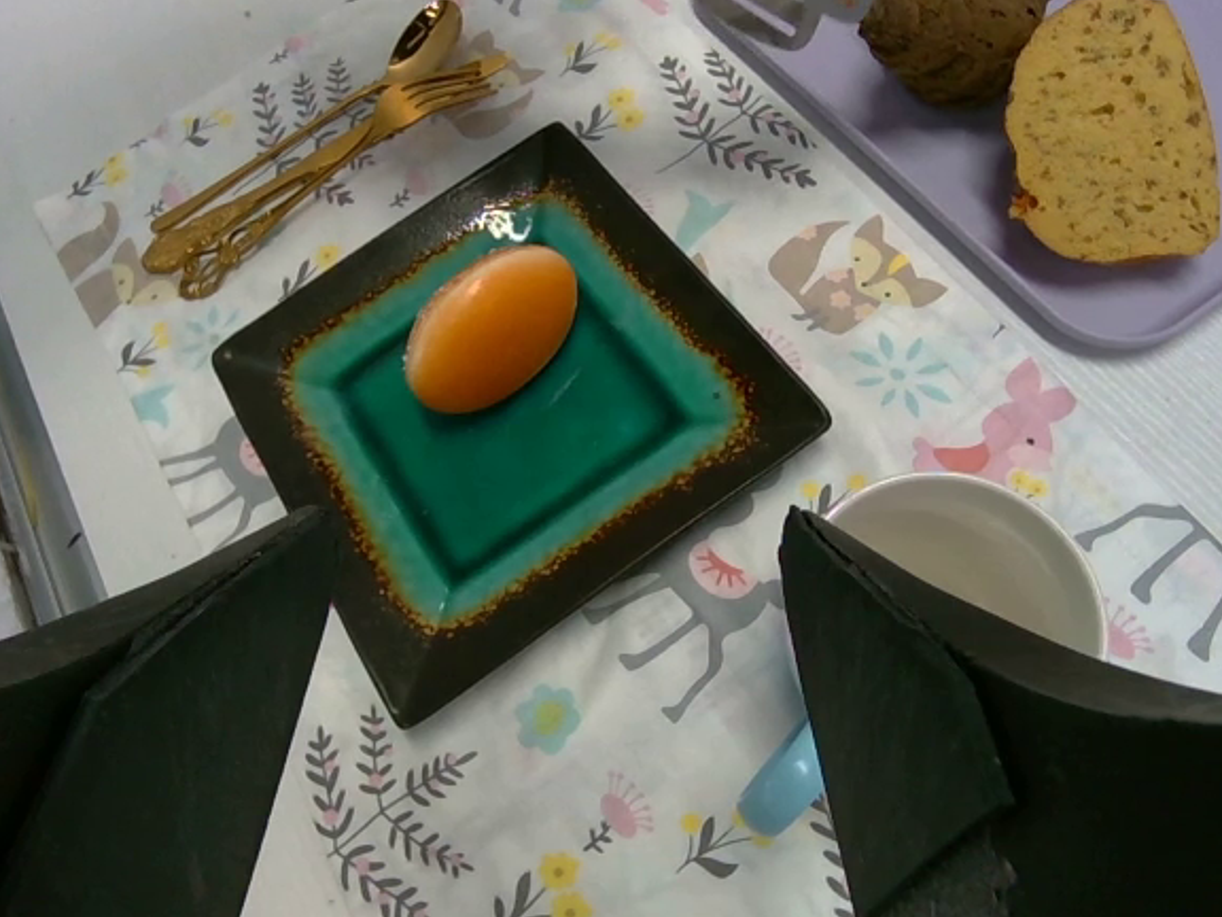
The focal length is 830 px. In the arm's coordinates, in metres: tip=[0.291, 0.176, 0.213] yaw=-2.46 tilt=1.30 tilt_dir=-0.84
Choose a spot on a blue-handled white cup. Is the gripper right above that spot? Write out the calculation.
Blue-handled white cup: pixel (962, 531)
Where the gripper would land: (659, 673)
Offset right in the image ≈ 0.097 m
Offset up in the image ≈ 0.027 m
Image right, in the arm's axes = (cos(yaw), sin(yaw)) = (cos(-2.46), sin(-2.46)) = (-0.777, -0.630)
Image up, in the arm's axes = (-sin(yaw), cos(yaw)) = (0.630, -0.777)
Move = offset right × image right + offset up × image up = 0.097 × (-0.777, -0.630) + 0.027 × (0.630, -0.777) = (-0.058, -0.082) m
Goal = tip + move = (0.291, 0.176) + (-0.058, -0.082) = (0.233, 0.094) m
Distance to move = √((-0.058)² + (-0.082)²) = 0.100 m
Lined up (within 0.02 m)? 0.100 ≥ 0.02, so no
